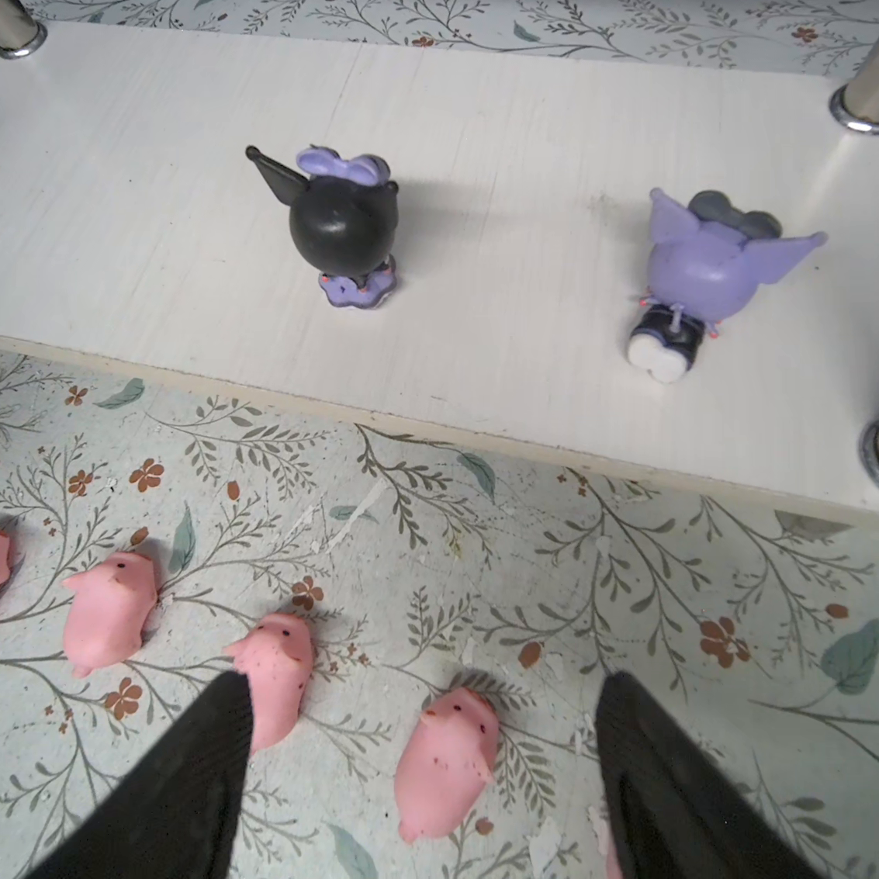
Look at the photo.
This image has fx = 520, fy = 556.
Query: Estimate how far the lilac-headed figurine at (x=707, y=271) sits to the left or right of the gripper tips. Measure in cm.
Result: 9.5 cm right.
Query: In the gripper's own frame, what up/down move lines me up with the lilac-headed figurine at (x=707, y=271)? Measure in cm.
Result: 4.6 cm up.
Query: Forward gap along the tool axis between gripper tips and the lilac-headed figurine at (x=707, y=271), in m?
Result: 0.109 m.
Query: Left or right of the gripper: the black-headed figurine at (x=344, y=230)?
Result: Left.
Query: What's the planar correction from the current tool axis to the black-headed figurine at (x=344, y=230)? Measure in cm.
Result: 2.5 cm left, 5.6 cm up.
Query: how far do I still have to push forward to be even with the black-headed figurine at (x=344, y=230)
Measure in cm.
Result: 12.0 cm.
